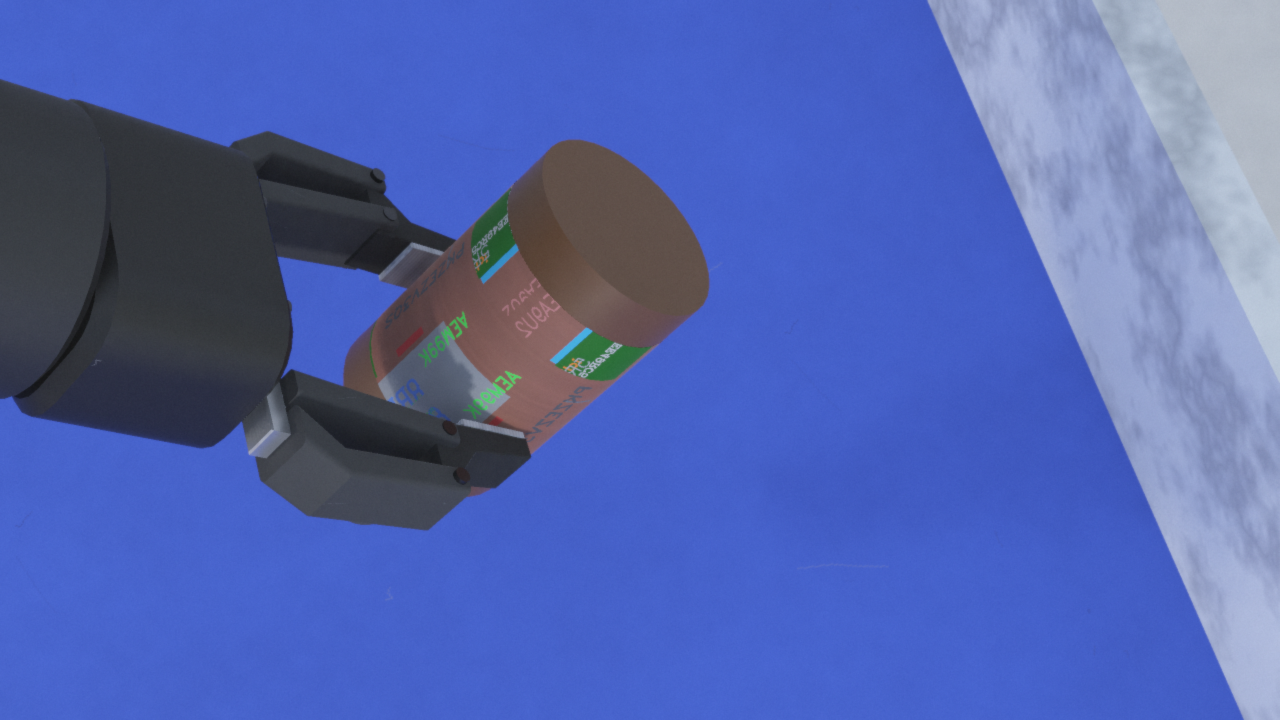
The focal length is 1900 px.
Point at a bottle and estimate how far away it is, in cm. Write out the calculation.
Position in the image: (539, 300)
Edge pixels: (456, 240), (603, 390)
Apparent span = sqrt((603 - 456)^2 + (390 - 240)^2) = 210 px
Physical span: about 5.8 cm
Distance = focal length * physical span / apparent span = 1900 * 5.8 / 210 = 52.5 cm
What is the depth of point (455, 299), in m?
0.517
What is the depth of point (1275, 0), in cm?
189.0
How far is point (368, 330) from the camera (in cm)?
55.1
